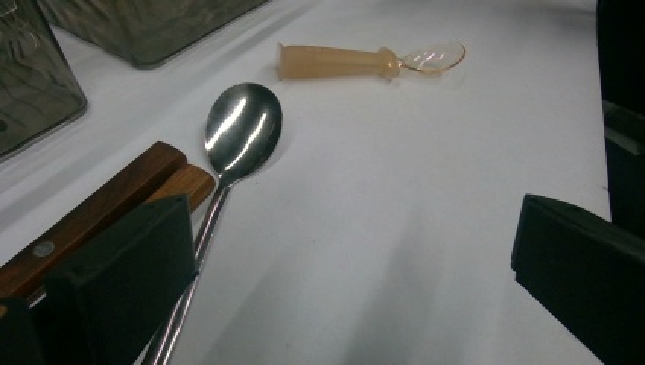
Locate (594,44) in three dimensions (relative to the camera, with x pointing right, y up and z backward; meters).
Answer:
(0.252, 0.128, -0.304)

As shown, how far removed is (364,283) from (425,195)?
5.9 centimetres

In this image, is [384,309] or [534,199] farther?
[384,309]

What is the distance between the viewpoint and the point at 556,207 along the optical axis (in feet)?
0.240

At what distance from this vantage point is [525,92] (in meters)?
0.239

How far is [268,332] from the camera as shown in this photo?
117 millimetres

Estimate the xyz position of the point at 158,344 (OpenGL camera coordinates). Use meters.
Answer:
(-0.055, -0.054, -0.110)

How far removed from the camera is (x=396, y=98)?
21.2cm

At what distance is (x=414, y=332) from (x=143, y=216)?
104 millimetres

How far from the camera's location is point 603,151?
0.682 feet

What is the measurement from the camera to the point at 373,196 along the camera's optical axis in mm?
161

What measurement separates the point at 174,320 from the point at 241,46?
0.584 ft

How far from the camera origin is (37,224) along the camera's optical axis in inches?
5.10

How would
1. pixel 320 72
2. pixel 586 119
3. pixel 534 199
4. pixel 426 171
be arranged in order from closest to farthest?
pixel 534 199, pixel 426 171, pixel 320 72, pixel 586 119

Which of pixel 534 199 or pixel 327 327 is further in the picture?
pixel 327 327

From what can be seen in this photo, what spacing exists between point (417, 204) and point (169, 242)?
121 mm

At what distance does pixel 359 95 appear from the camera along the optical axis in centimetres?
20.9
